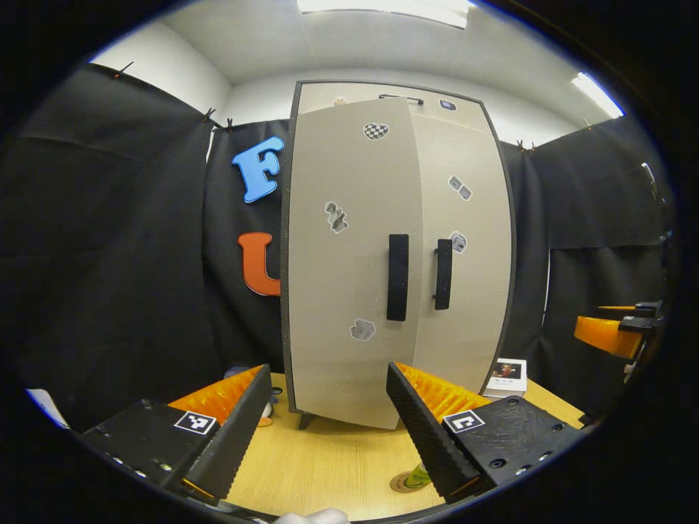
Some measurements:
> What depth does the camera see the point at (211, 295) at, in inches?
36.1
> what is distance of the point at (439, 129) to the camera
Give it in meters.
0.386
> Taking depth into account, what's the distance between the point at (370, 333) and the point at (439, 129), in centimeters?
47.5
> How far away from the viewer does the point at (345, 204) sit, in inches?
14.9
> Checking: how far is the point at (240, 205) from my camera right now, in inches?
36.8
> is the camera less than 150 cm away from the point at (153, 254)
yes
